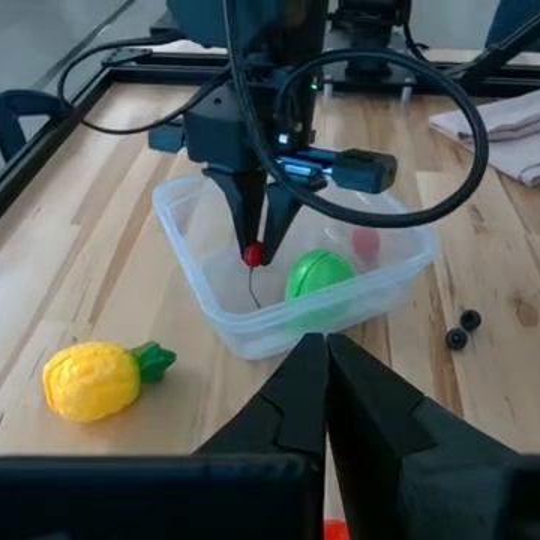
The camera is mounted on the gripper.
How far ahead, along the approach direction, is the green fruit at <323, 269> from the gripper fingers?
[A] 42.0 cm
[B] 23.3 cm
B
to point at the yellow fruit at <93, 375> how must the gripper move in left right and up down
[A] left 12.7 cm, then up 10.0 cm
[B] right 12.7 cm, then up 10.0 cm
[C] left 12.7 cm, then down 10.0 cm
[D] right 12.7 cm, then down 10.0 cm
C
Can you tell how far the yellow fruit at <93, 375> is from the camera?
[A] 19.6 cm
[B] 42.7 cm
[C] 13.2 cm
[D] 28.9 cm
D
